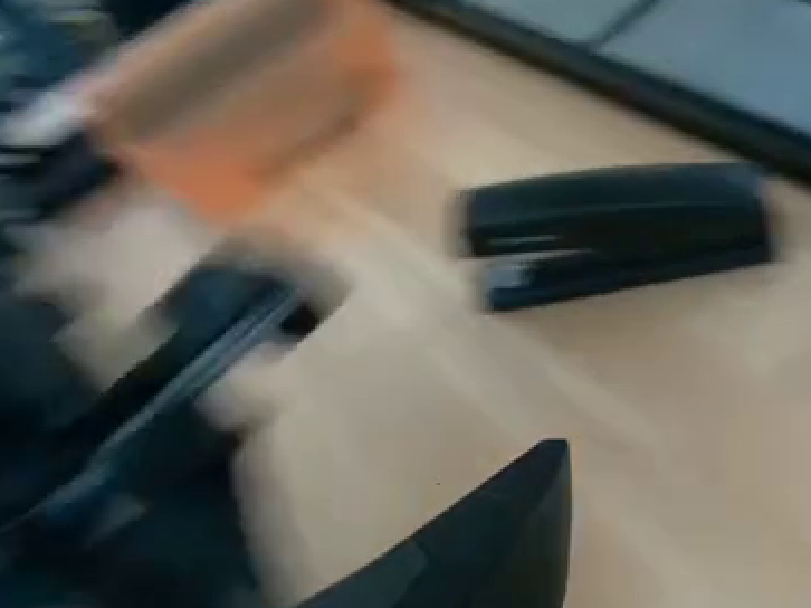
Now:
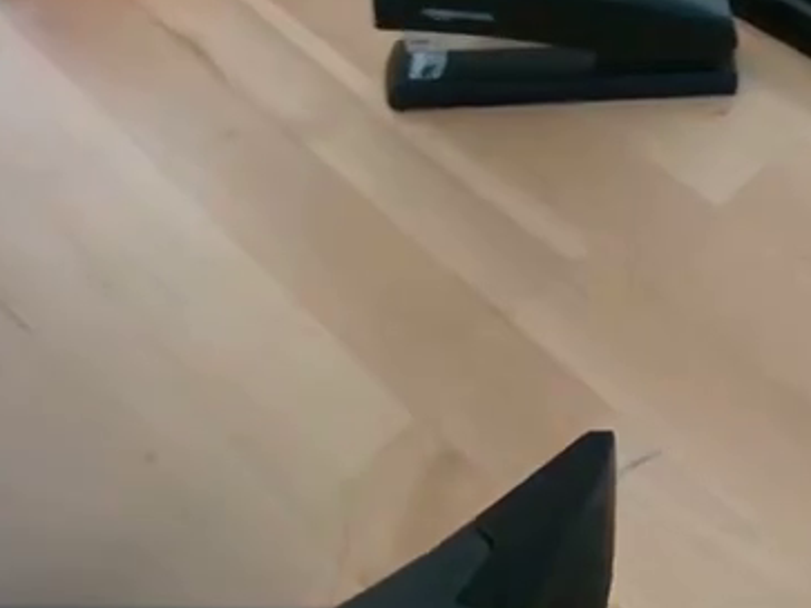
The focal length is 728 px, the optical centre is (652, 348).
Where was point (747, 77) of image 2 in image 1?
[789, 244]
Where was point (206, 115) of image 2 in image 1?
[348, 336]
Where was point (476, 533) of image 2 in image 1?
on the gripper
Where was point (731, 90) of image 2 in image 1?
[773, 259]
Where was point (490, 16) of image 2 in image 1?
[555, 237]
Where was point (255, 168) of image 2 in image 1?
[384, 379]
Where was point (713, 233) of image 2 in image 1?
[760, 403]
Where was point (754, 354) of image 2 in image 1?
[798, 523]
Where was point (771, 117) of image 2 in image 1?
out of view
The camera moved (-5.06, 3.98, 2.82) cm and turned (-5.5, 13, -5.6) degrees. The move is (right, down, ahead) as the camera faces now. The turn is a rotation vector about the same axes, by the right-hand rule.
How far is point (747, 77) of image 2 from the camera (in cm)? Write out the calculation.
In image 1: (789, 244)
Lens distortion: small
Without the rotation = (789, 244) rotated by (5.5, -13, 5.6) degrees = (636, 180)
Shift in x = 636 − 747 = -111 px
Pixels from centre = 636 − 652 = -16 px
Depth = (focal length × move right − pixels from centre × move ahead) ÷ shift = (728 × (-5.06) − (-16) × 2.82) ÷ (-111) = (-3683.68 − (-45.12)) ÷ (-111) = -3638.56 ÷ (-111) = 32.8 cm
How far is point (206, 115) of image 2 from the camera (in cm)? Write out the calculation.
In image 1: (348, 336)
Lens distortion: small
Without the rotation = (348, 336) rotated by (5.5, -13, 5.6) degrees = (133, 216)
Shift in y = 216 − 115 = 101 px
Pixels from centre = 216 − 348 = -132 px
Depth = (focal length × move down − pixels from centre × move ahead) ÷ shift = (728 × 3.98 − (-132) × 2.82) ÷ 101 = (2897.44 − (-372.24)) ÷ 101 = 3269.68 ÷ 101 = 32.4 cm
